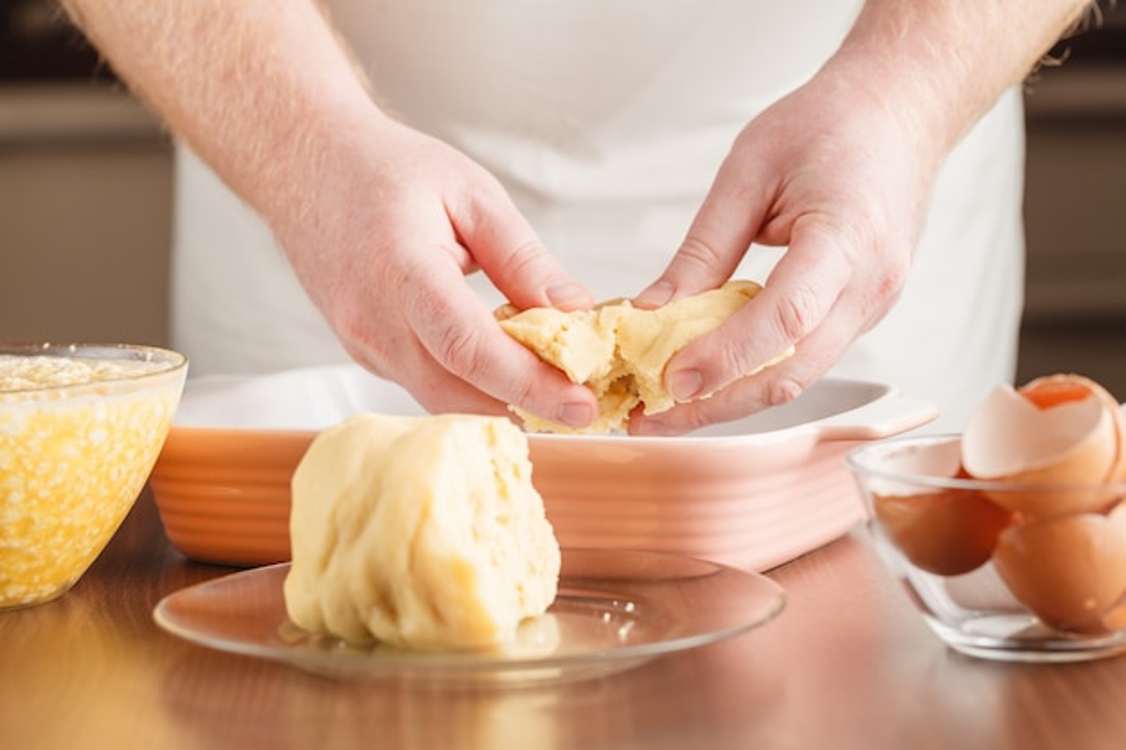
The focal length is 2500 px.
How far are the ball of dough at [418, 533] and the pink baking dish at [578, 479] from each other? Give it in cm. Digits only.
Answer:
12.4
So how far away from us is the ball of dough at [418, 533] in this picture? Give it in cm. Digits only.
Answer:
76.8
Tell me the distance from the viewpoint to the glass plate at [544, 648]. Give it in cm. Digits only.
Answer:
77.2
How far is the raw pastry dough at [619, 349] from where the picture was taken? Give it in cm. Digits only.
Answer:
95.9
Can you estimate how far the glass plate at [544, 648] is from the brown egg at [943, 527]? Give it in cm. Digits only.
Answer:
13.1
